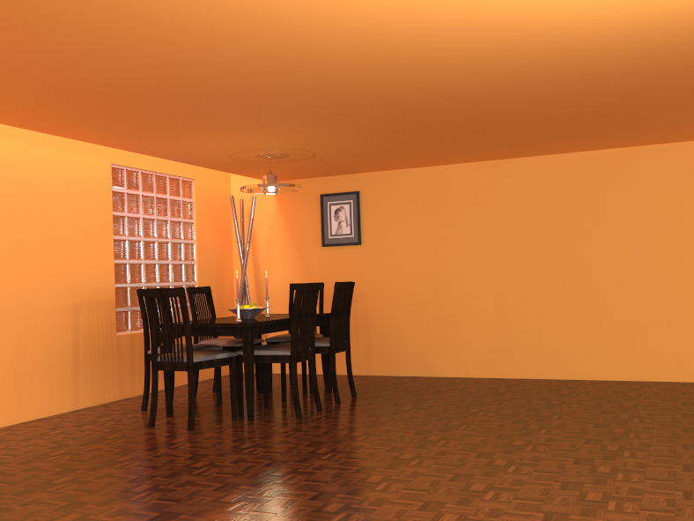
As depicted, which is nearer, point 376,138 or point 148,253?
point 376,138

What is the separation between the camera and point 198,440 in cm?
403

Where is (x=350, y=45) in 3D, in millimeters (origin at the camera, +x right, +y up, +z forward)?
(11, 832, 3038)

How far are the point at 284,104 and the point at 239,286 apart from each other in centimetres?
300

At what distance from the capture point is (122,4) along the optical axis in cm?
249

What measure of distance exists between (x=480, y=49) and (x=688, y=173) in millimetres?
3155

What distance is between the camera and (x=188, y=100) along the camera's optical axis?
150 inches

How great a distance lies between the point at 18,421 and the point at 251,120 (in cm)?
234

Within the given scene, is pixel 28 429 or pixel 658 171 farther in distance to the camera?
pixel 658 171

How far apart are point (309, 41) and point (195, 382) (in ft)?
10.6

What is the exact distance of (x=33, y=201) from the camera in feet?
16.1

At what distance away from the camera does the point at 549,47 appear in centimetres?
319

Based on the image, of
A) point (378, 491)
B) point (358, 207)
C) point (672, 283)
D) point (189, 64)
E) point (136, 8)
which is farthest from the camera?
point (358, 207)

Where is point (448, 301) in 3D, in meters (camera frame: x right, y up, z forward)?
(0.82, -0.33, 6.35)

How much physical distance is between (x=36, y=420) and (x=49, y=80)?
7.79ft

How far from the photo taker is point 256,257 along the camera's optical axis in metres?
7.04

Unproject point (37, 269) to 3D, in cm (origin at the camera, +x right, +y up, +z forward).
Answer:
(-197, -6, 489)

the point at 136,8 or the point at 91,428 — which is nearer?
the point at 136,8

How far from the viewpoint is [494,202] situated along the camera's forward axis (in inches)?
245

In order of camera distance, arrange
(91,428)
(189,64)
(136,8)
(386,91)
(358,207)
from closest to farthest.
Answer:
1. (136,8)
2. (189,64)
3. (386,91)
4. (91,428)
5. (358,207)

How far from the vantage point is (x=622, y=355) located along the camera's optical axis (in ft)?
19.2

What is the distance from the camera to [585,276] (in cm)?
596

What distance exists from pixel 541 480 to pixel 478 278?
3.29m
